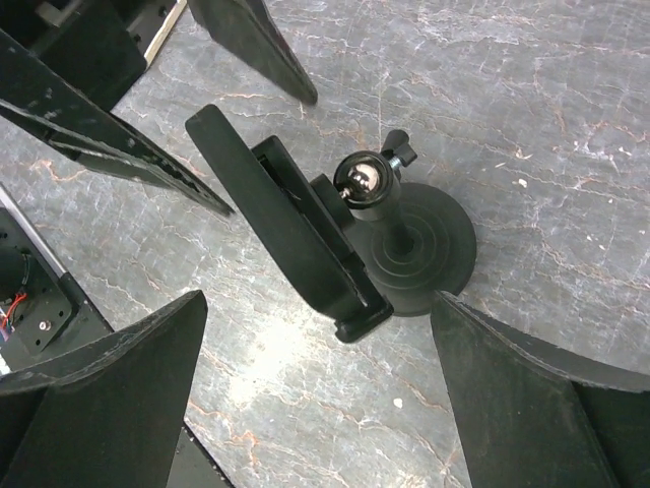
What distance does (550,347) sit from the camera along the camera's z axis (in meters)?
0.09

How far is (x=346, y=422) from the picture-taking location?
12.65 inches

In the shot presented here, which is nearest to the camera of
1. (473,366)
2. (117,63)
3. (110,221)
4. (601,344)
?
(473,366)

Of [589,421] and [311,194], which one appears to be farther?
[311,194]

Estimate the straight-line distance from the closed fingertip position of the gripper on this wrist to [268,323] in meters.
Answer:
0.22

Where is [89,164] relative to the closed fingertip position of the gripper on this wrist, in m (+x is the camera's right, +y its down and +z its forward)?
(-0.110, -0.059, 0.040)

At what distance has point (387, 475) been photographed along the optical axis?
305mm

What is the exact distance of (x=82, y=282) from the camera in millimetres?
432

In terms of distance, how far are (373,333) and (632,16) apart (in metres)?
0.34

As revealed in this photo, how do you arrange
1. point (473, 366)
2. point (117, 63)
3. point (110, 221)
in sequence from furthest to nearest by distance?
point (110, 221)
point (117, 63)
point (473, 366)

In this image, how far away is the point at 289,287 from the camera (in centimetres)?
36.1

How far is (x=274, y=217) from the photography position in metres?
0.11

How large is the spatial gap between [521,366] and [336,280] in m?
0.05

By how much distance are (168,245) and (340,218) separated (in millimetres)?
291

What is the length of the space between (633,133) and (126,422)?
0.38m

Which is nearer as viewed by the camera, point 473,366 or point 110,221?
point 473,366

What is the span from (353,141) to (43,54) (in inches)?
10.33

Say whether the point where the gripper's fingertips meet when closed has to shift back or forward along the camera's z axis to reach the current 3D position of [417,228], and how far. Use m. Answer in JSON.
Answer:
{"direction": "forward", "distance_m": 0.170}

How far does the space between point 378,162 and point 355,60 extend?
0.857 feet

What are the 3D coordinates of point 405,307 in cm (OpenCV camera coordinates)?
(6.5, 4.9, 31.2)

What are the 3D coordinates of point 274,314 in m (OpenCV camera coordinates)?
(-0.044, 0.063, 0.359)

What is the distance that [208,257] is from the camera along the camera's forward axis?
0.39 metres

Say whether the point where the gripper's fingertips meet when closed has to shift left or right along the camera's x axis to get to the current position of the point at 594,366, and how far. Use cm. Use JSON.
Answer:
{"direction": "right", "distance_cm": 5.6}

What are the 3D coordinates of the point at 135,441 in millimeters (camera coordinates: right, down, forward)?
(-45, 47, 94)

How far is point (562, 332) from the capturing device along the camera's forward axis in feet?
0.95

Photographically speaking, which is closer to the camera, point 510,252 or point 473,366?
point 473,366

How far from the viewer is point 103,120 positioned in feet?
0.47
